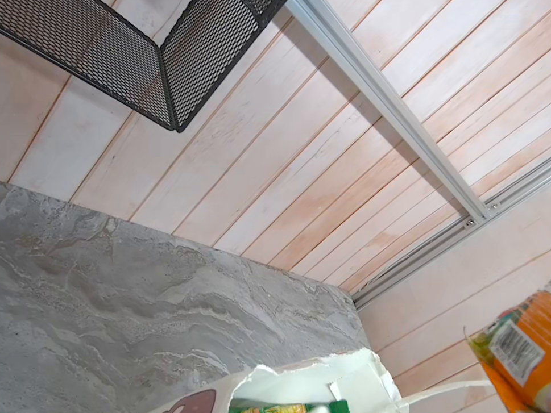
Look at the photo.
- Need the closer of the surface at column 496, row 175 and the surface at column 77, row 321 to the camera.
- The surface at column 77, row 321.
- Find the depth of the surface at column 239, row 351.
- 56.5 cm.
- What depth would a depth sensor at the camera report for the surface at column 172, row 179?
- 55.2 cm.
- How far back from the lens is the surface at column 463, row 334?
- 77.8 cm.
- Where along the depth axis is the surface at column 117, row 405, counting from the camera?
- 40.6 cm.
- From this vantage point, how far off is the surface at column 91, row 314?
- 45.4 cm.
